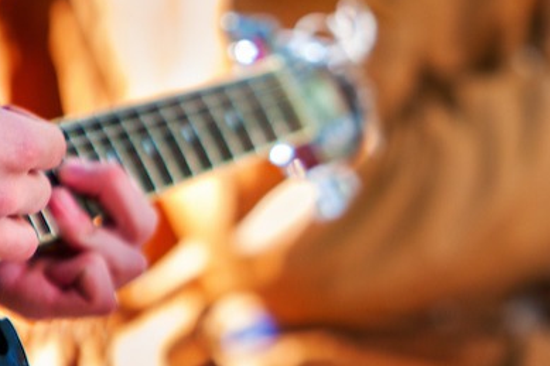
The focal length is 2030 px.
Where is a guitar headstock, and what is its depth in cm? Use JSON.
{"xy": [321, 93], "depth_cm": 139.0}
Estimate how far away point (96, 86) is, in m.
1.75
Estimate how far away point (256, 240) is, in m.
1.71
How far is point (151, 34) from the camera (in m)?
1.73
